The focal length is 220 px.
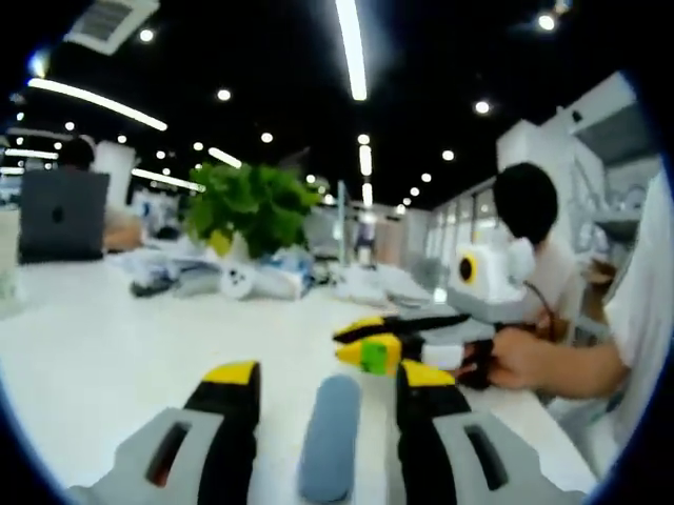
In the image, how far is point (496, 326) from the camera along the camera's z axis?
154mm

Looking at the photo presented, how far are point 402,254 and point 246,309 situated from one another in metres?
6.11

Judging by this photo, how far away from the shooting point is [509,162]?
1.97 meters

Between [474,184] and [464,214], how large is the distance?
815 millimetres

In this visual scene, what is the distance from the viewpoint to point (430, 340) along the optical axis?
0.501 feet

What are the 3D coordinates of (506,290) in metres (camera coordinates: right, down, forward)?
(0.149, 0.026, 0.152)

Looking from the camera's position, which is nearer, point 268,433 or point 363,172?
point 268,433

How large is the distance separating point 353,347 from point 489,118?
3.45 metres

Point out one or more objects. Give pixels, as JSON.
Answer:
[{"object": "blue punch", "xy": [329, 436]}]

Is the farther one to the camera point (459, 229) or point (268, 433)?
point (459, 229)

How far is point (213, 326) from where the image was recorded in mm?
240

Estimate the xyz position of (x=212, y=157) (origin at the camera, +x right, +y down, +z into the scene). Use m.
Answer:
(-3.020, -2.550, 4.506)

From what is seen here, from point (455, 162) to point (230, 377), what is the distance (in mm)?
4748

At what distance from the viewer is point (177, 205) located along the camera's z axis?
4.49m

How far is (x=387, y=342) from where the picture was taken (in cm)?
15.3

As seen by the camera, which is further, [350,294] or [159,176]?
[159,176]

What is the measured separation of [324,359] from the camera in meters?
0.22

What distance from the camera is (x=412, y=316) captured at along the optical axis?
20.7 cm
